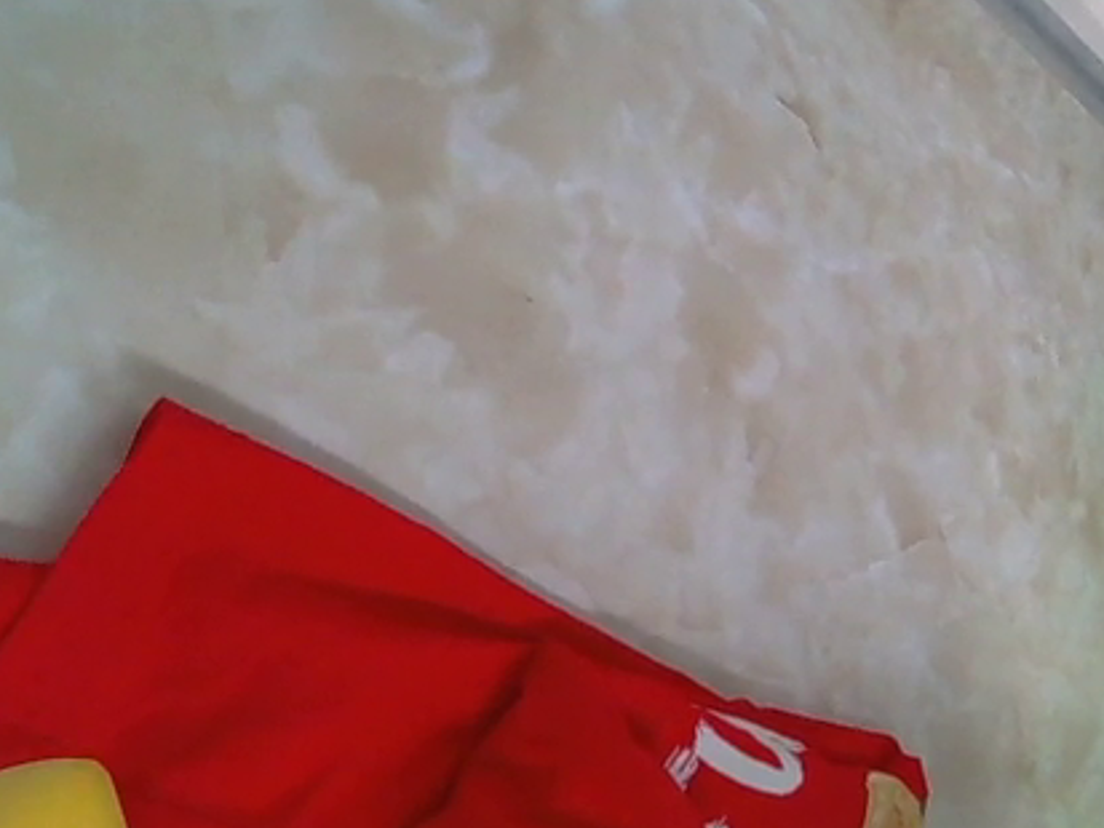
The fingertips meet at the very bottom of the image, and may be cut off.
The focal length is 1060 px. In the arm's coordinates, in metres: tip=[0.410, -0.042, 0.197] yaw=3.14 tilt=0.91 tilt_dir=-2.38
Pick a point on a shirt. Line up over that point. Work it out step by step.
Shirt: at (335, 751)
Spot straight below the gripper: (85, 674)
Offset right in the image ≈ 0.057 m
Offset up in the image ≈ -0.021 m
Image right, in the arm's axes = (cos(yaw), sin(yaw)) = (cos(3.14), sin(3.14)) = (-1.000, 0.002)
Image up, in the arm's axes = (-sin(yaw), cos(yaw)) = (-0.002, -1.000)
Move = offset right * image right + offset up * image up = 0.057 * (-1.000, 0.002) + (-0.021) * (-0.002, -1.000) = (-0.057, 0.021) m
New position = tip + move = (0.410, -0.042) + (-0.057, 0.021) = (0.353, -0.021) m
Distance to move = sqrt((-0.057)^2 + 0.021^2) = 0.061 m
Lined up to begin with (within 0.02 m)? 0.061 >= 0.02, so no
